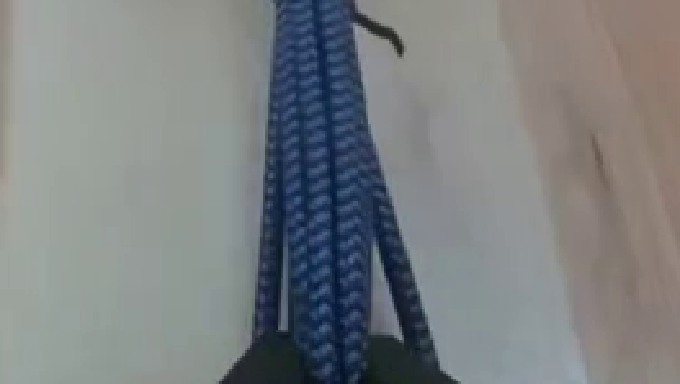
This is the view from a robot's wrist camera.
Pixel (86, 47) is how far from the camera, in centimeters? Roughly 14.7 cm
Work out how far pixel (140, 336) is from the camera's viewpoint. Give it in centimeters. Roughly 12.5 cm
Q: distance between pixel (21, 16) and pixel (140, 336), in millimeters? Roughly 66 mm
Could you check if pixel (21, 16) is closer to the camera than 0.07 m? No
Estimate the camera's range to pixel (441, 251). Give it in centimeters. Roughly 13.4 cm
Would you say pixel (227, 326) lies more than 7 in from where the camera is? No
